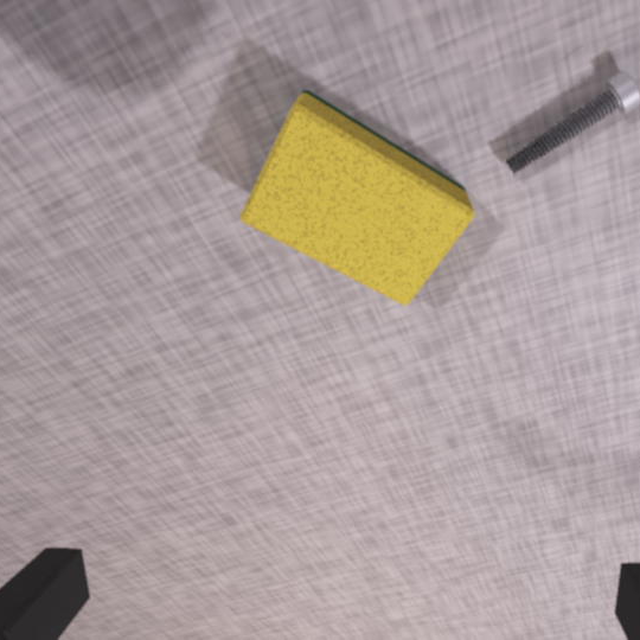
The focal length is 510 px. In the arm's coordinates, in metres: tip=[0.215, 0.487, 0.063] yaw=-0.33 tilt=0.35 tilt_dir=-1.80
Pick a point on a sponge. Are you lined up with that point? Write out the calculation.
Sponge: pixel (356, 200)
Where the gripper would land: (367, 224)
Gap right in the picture: about -0.005 m
Gap up in the picture: about 0.010 m
Picture right, in the arm's axes = (cos(yaw), sin(yaw)) = (cos(-0.33), sin(-0.33)) = (0.946, -0.324)
Picture up, in the arm's axes = (-sin(yaw), cos(yaw)) = (0.324, 0.946)
Move = gap right * picture right + gap up * picture up = -0.005 * (0.946, -0.324) + 0.010 * (0.324, 0.946) = (-0.001, 0.011) m
New position = tip + move = (0.215, 0.487) + (-0.001, 0.011) = (0.214, 0.498) m
Distance to move = sqrt((-0.001)^2 + 0.011^2) = 0.011 m
Lined up (within 0.02 m)? 0.011 < 0.02, so yes
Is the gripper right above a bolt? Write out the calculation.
Bolt: pixel (580, 120)
Where the gripper would land: (367, 224)
Gap right in the picture: about 0.089 m
Gap up in the picture: about 0.036 m
Picture right, in the arm's axes = (cos(yaw), sin(yaw)) = (cos(-0.33), sin(-0.33)) = (0.946, -0.324)
Picture up, in the arm's axes = (-sin(yaw), cos(yaw)) = (0.324, 0.946)
Move = gap right * picture right + gap up * picture up = 0.089 * (0.946, -0.324) + 0.036 * (0.324, 0.946) = (0.096, 0.005) m
New position = tip + move = (0.215, 0.487) + (0.096, 0.005) = (0.311, 0.492) m
Distance to move = sqrt(0.096^2 + 0.005^2) = 0.096 m
Lined up (within 0.02 m)? 0.096 >= 0.02, so no
